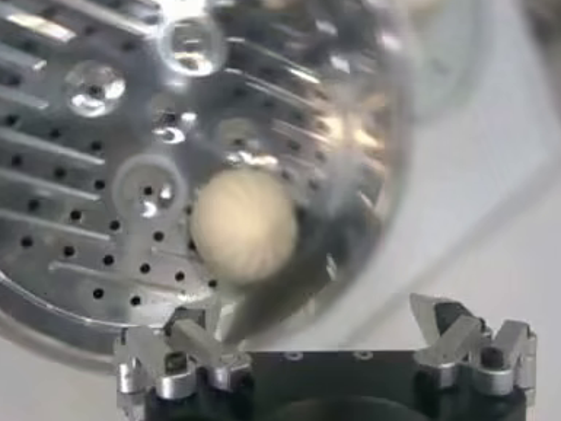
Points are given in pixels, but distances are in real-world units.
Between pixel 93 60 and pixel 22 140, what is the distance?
0.067m

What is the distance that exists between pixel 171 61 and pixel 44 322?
0.181m

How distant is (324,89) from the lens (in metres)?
0.349

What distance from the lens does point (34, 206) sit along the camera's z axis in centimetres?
30.2

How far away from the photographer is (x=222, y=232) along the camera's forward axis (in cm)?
32.2

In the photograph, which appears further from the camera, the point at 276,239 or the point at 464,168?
the point at 464,168

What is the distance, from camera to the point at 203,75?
33.3 centimetres

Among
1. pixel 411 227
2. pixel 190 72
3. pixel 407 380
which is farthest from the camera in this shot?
pixel 411 227

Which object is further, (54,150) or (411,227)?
(411,227)

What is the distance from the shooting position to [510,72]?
646 millimetres

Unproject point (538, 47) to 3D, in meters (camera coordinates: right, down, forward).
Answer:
(0.369, -0.233, 0.664)

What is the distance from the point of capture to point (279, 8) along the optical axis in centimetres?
34.1

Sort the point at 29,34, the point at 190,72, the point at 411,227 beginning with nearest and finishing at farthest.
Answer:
the point at 29,34
the point at 190,72
the point at 411,227

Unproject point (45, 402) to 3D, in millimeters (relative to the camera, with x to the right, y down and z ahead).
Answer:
(-211, 173, 441)

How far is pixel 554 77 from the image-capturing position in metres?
0.688

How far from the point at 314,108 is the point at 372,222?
9.3 centimetres

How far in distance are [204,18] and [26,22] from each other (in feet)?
0.363

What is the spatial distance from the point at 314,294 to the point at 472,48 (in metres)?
0.460

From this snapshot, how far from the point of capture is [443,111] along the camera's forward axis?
59.4cm

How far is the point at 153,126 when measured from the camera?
32.6 cm

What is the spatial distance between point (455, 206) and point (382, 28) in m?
0.360

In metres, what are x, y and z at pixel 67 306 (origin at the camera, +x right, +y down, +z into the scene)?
(-0.137, 0.062, 0.314)

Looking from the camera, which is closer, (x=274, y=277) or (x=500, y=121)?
(x=274, y=277)
